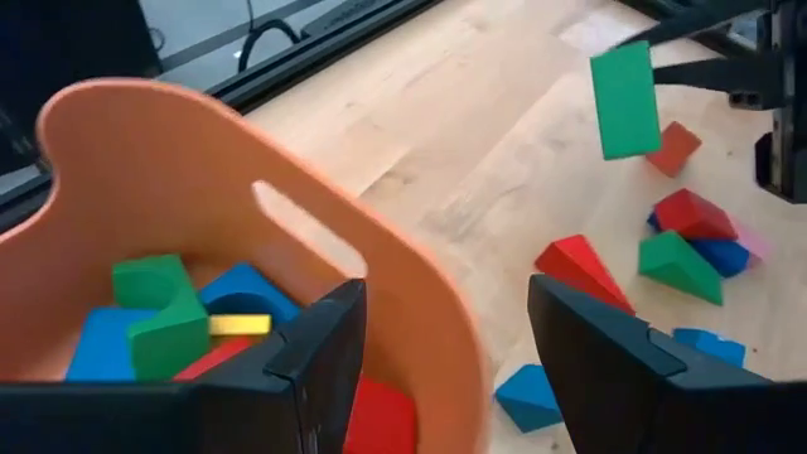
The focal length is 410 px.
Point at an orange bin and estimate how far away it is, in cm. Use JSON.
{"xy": [160, 158], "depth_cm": 17.0}
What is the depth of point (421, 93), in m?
0.36
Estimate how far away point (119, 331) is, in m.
0.18
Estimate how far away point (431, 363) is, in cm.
14.8
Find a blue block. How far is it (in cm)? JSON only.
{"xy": [525, 396], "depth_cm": 21.8}
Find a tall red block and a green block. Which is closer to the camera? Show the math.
Tall red block: pixel (570, 262), depth ≈ 26.1 cm
Green block: pixel (621, 67), depth ≈ 23.0 cm
Compare the depths: 23.0 < 26.1
Answer: green block
